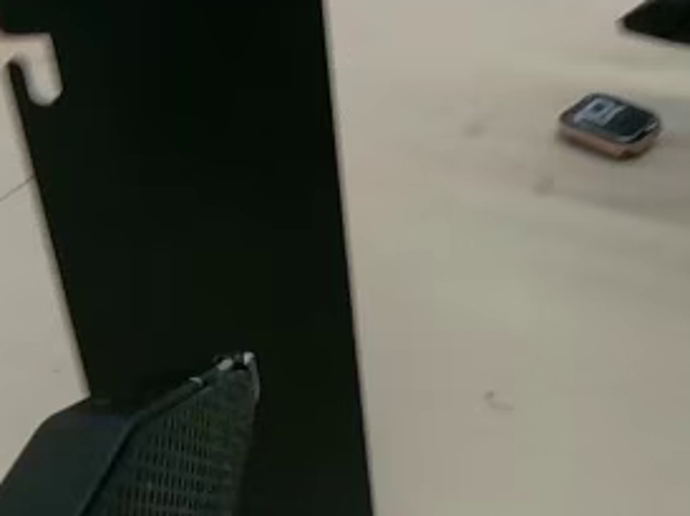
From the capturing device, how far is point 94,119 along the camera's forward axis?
0.155 metres

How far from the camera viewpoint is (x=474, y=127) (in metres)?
0.436

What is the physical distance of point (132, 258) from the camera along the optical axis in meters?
0.166

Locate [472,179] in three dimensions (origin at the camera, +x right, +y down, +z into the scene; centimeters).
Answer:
(5.2, -3.2, 40.1)

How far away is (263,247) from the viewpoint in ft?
0.547

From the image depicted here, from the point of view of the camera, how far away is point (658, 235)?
361 millimetres

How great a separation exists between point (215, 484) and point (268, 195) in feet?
0.245

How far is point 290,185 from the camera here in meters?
0.162

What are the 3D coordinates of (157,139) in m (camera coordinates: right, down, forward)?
(-0.028, -0.018, 0.157)

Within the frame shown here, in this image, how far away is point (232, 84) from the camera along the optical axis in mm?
153

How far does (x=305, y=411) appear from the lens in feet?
0.612

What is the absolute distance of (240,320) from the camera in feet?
0.570

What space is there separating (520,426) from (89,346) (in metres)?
0.149

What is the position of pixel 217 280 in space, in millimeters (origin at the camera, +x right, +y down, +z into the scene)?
(-20, 4, 169)

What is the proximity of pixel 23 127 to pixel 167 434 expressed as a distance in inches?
3.41
